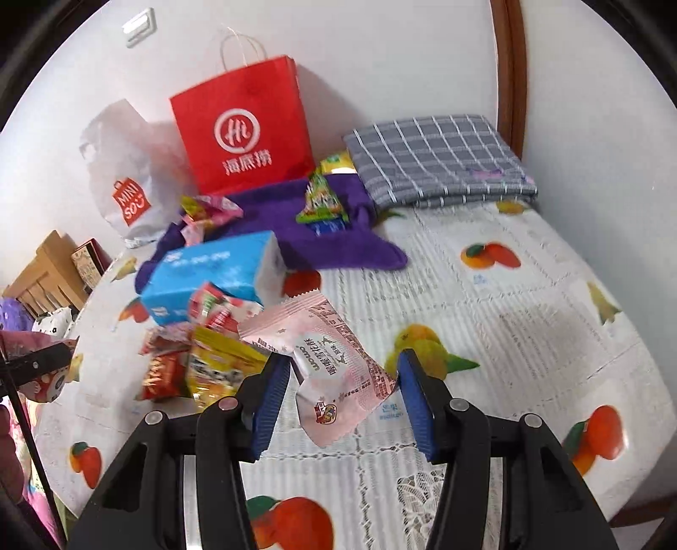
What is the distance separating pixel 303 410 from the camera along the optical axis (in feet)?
0.300

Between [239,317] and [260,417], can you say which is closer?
[260,417]

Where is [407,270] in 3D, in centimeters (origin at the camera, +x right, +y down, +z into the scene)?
(7.0, -1.9, 27.9)

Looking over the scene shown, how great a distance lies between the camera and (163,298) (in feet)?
0.736

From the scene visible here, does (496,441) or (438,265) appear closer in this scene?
(496,441)

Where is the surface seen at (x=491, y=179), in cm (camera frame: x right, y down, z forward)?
(25.6, -18.8, 37.3)

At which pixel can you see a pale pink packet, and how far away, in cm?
(334,372), 9.6 cm

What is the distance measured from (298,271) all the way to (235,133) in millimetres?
291

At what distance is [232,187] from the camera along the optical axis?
1.458ft

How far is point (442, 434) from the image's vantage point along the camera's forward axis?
0.217 ft

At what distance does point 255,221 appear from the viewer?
16.04 inches

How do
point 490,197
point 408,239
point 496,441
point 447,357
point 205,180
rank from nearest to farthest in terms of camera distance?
point 496,441
point 447,357
point 408,239
point 490,197
point 205,180

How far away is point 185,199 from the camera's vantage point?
335mm

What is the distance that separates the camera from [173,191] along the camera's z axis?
413 mm

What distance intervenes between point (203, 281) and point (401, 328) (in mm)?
188

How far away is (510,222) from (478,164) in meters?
0.157

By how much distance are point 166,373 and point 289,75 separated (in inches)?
17.62

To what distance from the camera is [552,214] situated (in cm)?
42.6
